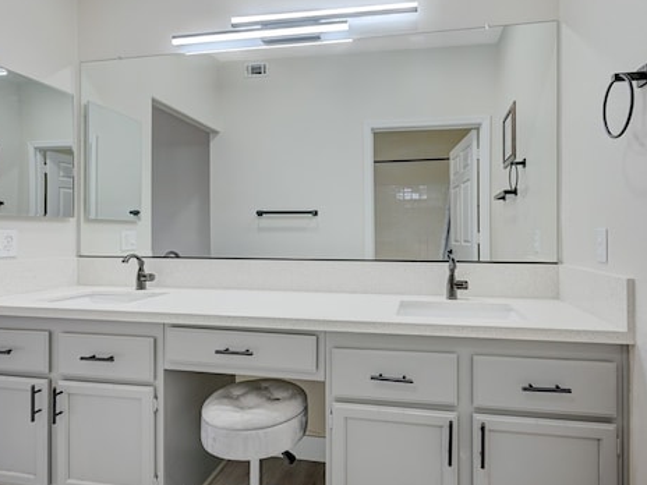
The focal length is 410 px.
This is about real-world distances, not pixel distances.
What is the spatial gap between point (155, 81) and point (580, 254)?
7.48ft

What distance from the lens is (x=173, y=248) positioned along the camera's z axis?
2.32m

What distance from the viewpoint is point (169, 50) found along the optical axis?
90.1 inches

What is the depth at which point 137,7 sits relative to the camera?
231 cm

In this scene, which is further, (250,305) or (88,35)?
(88,35)

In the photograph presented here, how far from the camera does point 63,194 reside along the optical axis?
7.66ft

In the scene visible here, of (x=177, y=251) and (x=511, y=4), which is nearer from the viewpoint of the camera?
(x=511, y=4)

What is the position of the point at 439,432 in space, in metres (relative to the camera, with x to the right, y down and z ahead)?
(0.39, 0.63, 1.34)

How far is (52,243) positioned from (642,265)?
2.60 metres

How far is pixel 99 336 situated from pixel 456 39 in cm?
203

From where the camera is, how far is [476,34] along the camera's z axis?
1867 mm

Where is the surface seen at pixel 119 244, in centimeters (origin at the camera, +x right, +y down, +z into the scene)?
(-113, 1, 241)

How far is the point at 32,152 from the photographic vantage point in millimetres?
2193

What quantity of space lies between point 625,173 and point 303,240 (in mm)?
1394

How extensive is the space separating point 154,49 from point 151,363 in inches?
65.7

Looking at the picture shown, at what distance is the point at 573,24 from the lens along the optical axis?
157 cm

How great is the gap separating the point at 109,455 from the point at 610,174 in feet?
6.90

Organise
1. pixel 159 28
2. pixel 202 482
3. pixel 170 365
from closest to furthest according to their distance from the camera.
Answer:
pixel 170 365 → pixel 202 482 → pixel 159 28

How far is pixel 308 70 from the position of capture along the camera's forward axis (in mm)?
2089

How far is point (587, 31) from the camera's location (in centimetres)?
142

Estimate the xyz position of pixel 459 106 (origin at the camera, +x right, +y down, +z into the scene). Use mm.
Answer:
(653, -649, 1894)

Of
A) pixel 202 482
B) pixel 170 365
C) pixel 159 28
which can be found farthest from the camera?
pixel 159 28
